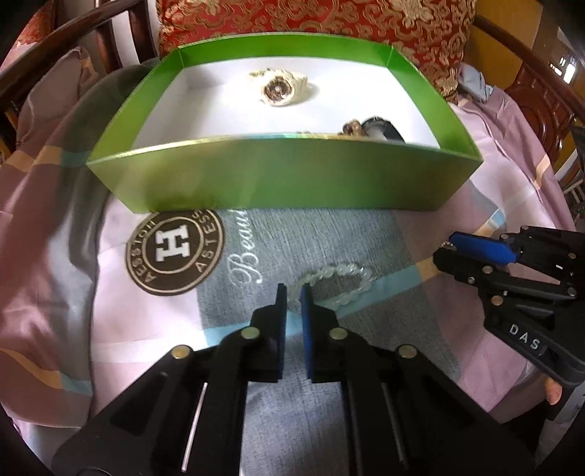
What is the direct line distance between the spot at (345,75) and the spot at (411,243)? Report lengths in millimetres.

The Euclidean distance from the spot at (345,75) to the spot at (411,243) measures 226 mm.

Compute the depth of the spot at (411,243) in camera coordinates. Report lengths in millimetres.

The spot at (411,243) lies at roughly 154 mm from the camera.

The spot at (181,299) to the spot at (174,163), how far? Report lengths in millimetres.

The spot at (181,299) and the spot at (174,163) sit about 86 mm from each other.

